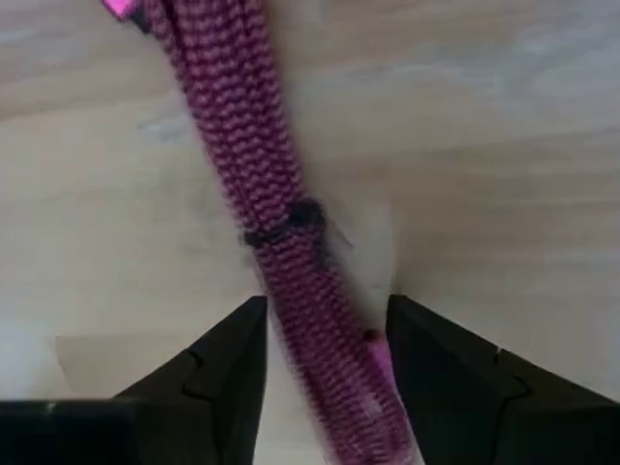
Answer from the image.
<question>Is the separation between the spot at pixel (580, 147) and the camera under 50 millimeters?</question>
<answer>nope</answer>
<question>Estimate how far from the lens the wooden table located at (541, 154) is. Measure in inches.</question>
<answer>3.8</answer>
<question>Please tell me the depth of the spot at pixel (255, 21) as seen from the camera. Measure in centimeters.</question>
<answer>9.3</answer>
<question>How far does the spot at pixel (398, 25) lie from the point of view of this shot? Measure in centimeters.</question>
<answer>9.1</answer>
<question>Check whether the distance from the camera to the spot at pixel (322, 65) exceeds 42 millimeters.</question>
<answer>yep</answer>
